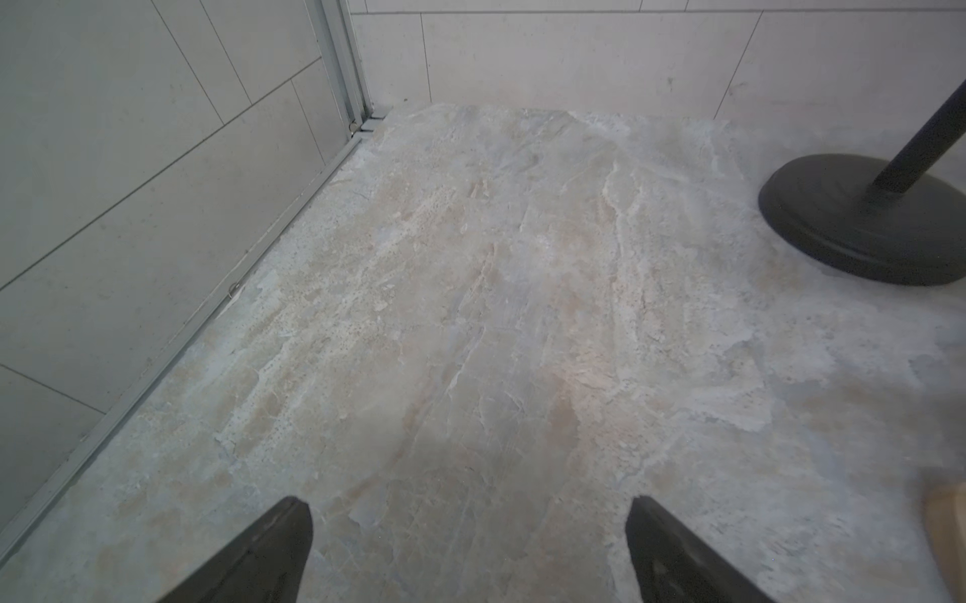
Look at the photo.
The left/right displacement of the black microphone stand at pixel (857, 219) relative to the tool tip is 24.1 centimeters to the right.
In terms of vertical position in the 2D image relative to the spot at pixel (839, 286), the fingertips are further down.
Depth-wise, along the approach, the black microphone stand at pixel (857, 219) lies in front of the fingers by 14.9 centimeters.
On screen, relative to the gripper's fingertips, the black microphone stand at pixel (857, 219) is higher.
